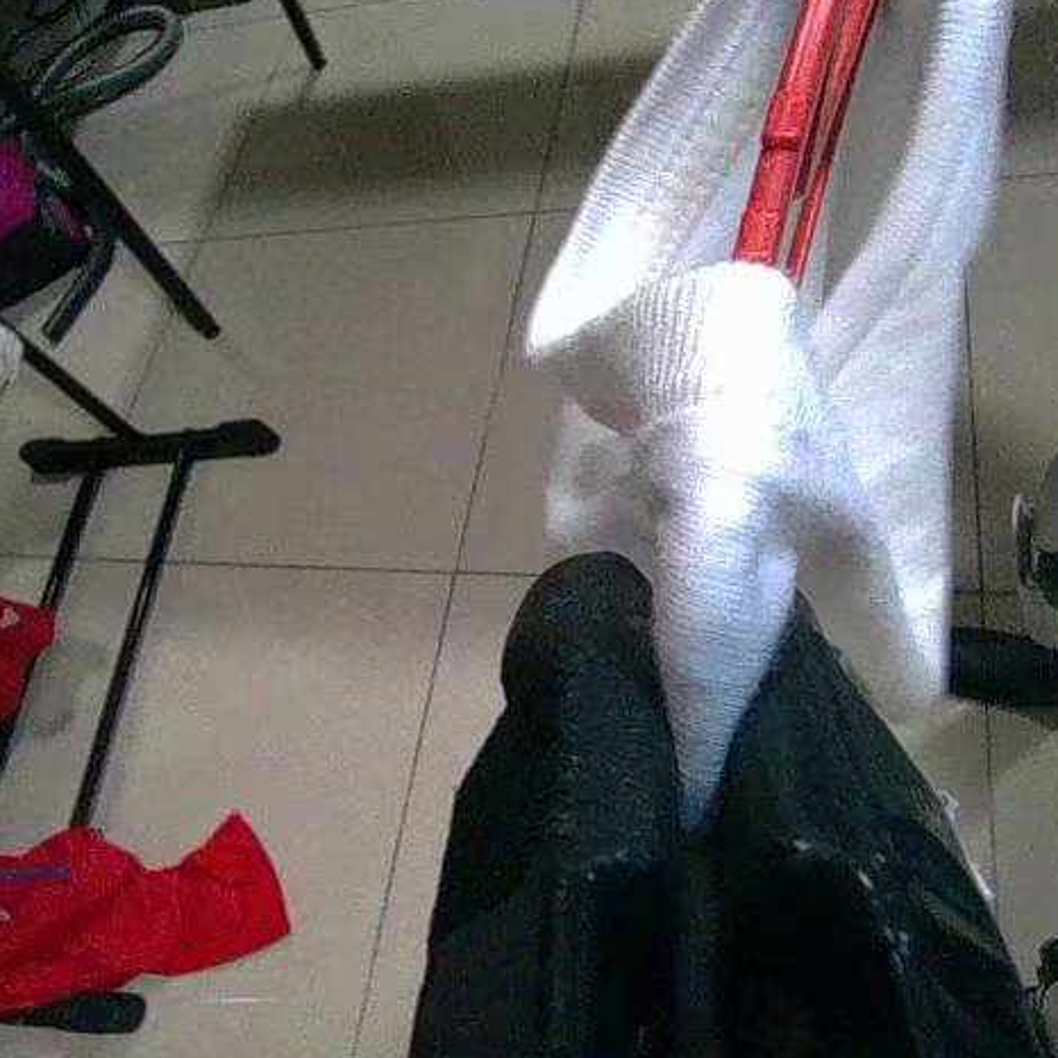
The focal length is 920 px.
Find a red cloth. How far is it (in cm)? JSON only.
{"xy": [51, 941], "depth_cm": 86.4}
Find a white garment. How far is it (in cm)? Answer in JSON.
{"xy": [757, 430], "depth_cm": 6.5}
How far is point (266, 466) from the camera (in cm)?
111.4
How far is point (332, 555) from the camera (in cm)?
103.8
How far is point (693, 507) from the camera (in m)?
0.066
